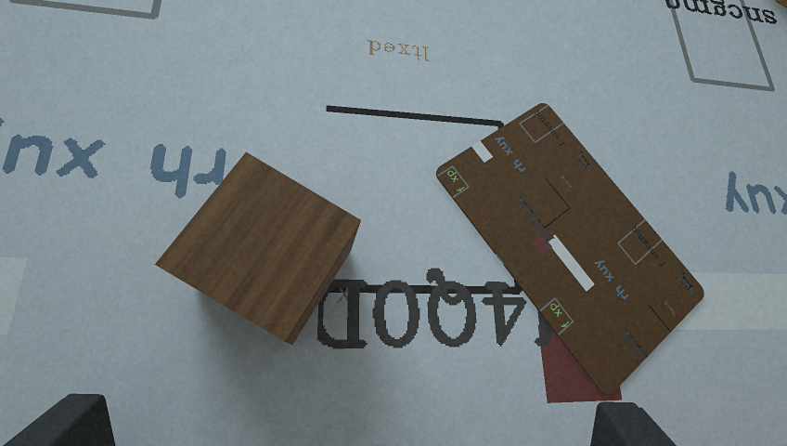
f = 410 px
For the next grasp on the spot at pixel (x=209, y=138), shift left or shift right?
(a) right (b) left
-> b
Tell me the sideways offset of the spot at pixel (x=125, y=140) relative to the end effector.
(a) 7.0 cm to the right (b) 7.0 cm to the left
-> b
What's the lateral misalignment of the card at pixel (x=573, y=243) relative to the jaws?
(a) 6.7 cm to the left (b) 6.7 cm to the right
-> b
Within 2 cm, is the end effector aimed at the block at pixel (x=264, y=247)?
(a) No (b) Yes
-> a
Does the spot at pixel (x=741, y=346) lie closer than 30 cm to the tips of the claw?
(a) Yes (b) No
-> a
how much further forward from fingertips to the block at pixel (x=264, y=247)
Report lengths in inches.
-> 0.5 in.
